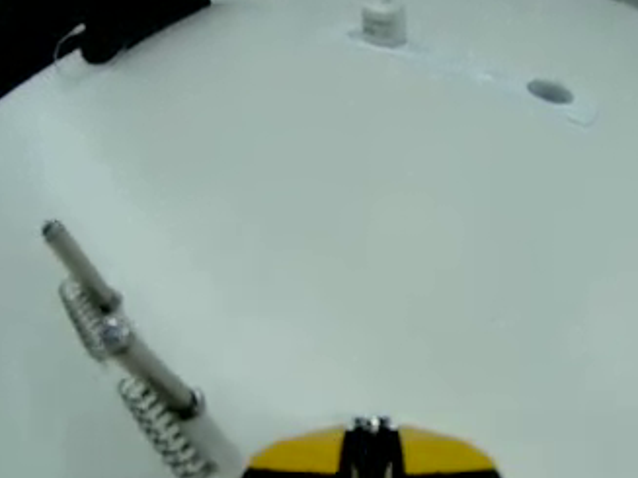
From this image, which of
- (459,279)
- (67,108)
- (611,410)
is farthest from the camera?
(67,108)

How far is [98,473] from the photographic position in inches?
5.32

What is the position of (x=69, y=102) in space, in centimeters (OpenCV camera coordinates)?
(-29.7, -15.6, 39.9)

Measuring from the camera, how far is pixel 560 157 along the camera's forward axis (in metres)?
0.230

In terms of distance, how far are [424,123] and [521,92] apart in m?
0.102

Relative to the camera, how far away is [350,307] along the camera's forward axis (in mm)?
177

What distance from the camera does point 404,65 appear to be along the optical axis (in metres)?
0.333

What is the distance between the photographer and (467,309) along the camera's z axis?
168mm

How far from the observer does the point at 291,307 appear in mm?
182

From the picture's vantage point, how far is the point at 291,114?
0.293m

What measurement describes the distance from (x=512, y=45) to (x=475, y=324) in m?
0.334

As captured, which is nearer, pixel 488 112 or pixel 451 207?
pixel 451 207

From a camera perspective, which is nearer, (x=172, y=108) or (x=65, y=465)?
(x=65, y=465)

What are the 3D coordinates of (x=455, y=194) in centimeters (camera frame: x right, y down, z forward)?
(7.5, -2.5, 21.7)

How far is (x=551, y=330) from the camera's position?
15.3 cm

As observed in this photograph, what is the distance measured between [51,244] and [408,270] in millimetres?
164

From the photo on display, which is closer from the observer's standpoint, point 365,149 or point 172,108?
point 365,149

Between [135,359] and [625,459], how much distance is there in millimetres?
181

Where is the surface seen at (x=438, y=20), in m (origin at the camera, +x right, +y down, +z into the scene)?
(0.132, -0.256, 0.416)

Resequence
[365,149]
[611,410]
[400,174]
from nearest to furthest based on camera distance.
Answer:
[611,410] < [400,174] < [365,149]

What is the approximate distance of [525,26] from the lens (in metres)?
0.402

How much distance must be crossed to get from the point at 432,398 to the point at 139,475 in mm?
122

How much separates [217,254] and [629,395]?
0.205m
